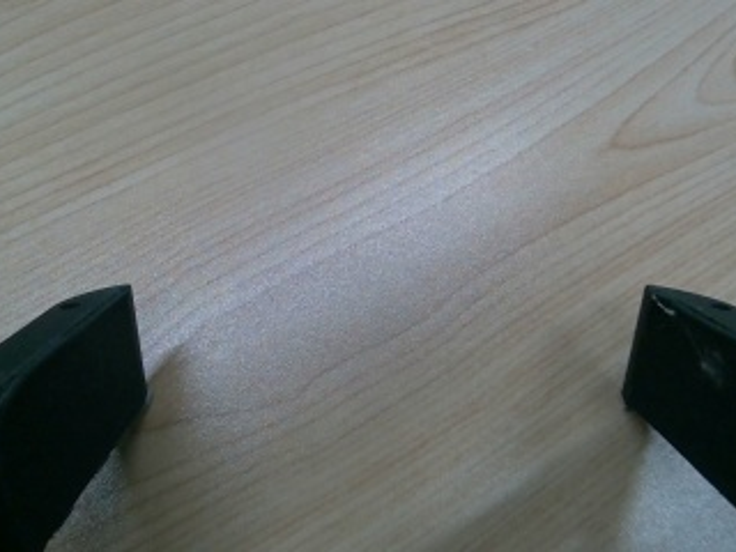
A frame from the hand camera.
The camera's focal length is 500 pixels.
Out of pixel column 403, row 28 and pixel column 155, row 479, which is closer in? pixel column 155, row 479
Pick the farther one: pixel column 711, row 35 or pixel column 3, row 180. pixel column 711, row 35
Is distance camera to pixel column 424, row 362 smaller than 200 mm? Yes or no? yes
